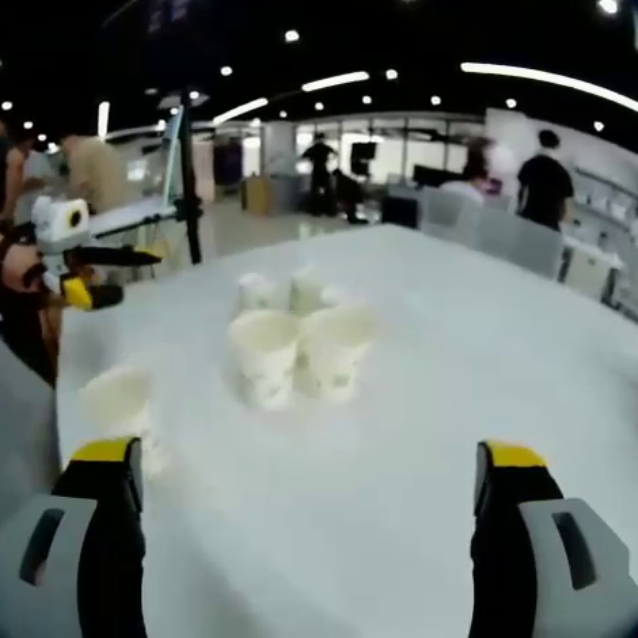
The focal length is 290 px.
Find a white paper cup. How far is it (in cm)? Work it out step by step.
Pixel: (262, 335)
Endpoints: (264, 311), (264, 409)
Apparent span = 409 - 311 = 98 px
True span: about 10.6 cm
Distance = focal length * true span / apparent span = 290 * 10.6 / 98 = 31.4 cm
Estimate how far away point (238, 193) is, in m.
5.312
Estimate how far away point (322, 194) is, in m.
4.960
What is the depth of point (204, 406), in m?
0.297
